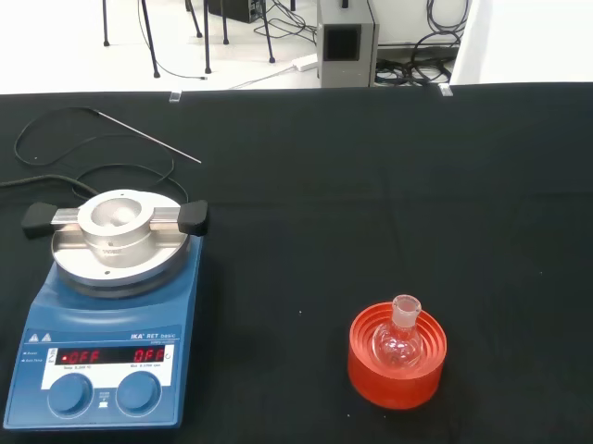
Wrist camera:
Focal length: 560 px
**Question:** between point (442, 46) and point (16, 362) which is further from camera
**Answer:** Point (442, 46).

**Question:** Does point (416, 21) lie farther from the camera than the flask @ (399, 338)? Return a boolean.
**Answer:** True

**Question:** distance camera the red stand @ (397, 364)
**Answer:** 21.6 in.

**Question:** what is distance of point (130, 51) to the camera
**Answer:** 114.3 in.

**Question:** Estimate the real-world distance between the red stand @ (397, 364) and point (130, 51).
**Answer:** 107.7 in.

**Question:** Estimate the camera's range to point (437, 314).
**Answer:** 25.4 in.

**Question:** Depth to point (246, 423), please.
**Answer:** 21.3 in.

**Question:** In this picture, how far from the camera is point (359, 79)?
**Answer:** 92.3 in.

